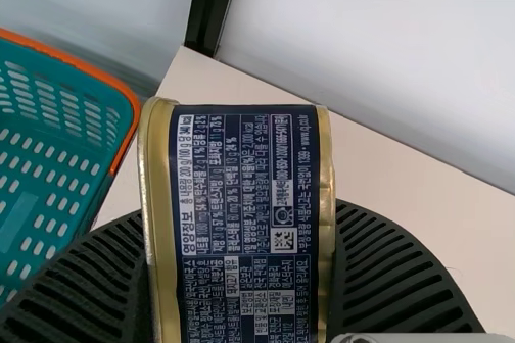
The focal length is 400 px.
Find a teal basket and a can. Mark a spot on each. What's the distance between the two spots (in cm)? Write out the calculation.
Teal basket: pixel (43, 123), depth ~ 62.5 cm
Can: pixel (238, 178), depth ~ 9.8 cm
Difference in the image plane ~ 37.9 cm
Depth difference = 62.5 - 9.8 = 52.7 cm
Total distance = sqrt(difference in the image plane**2 + depth difference**2) = sqrt(37.9**2 + 52.7**2) = 64.9 cm
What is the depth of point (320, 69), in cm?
56.9
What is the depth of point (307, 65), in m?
0.57
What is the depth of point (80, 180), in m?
0.64
